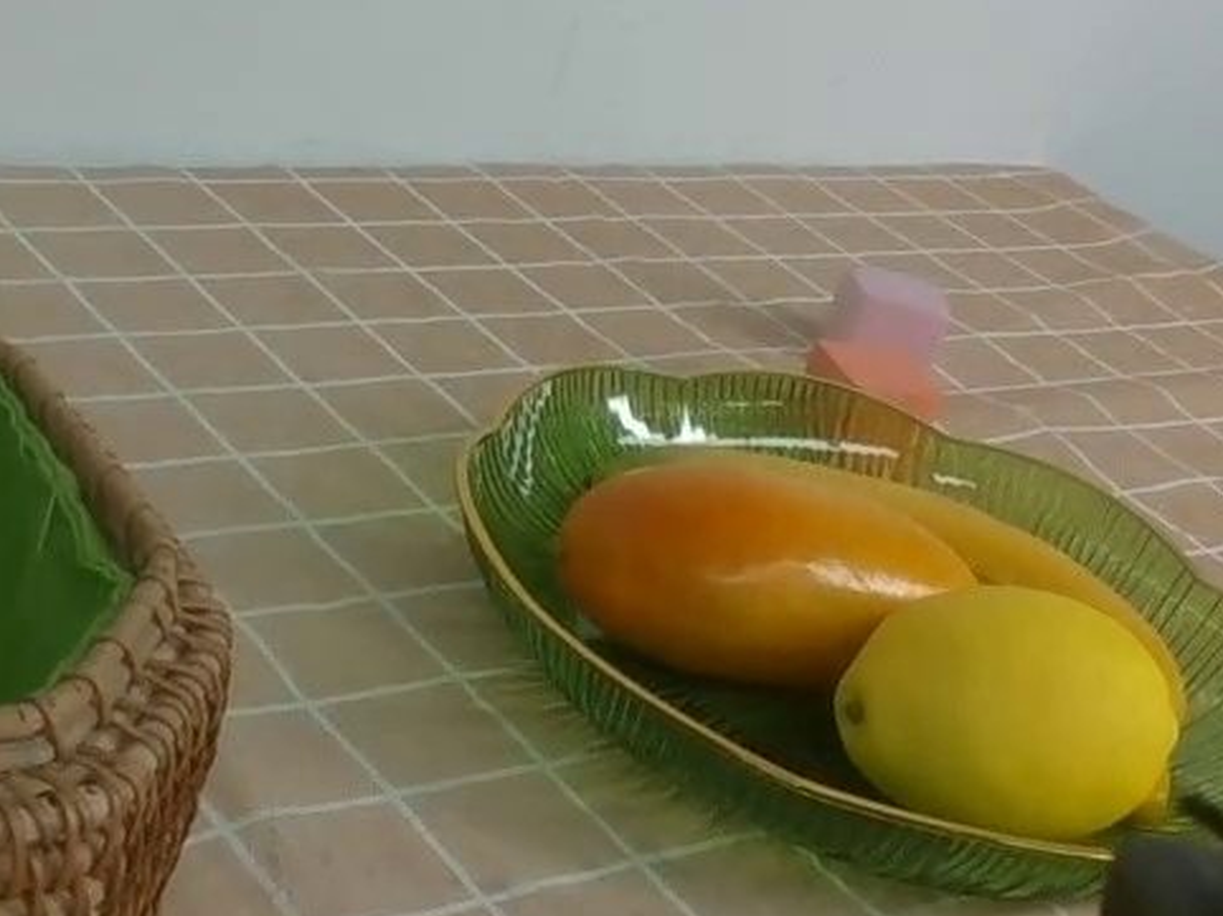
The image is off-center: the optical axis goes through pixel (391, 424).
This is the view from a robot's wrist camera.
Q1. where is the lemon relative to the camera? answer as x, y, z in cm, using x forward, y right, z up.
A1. (55.3, 14.6, -7.2)

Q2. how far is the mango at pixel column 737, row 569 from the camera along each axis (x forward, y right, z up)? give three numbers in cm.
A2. (60.7, 9.0, -3.9)

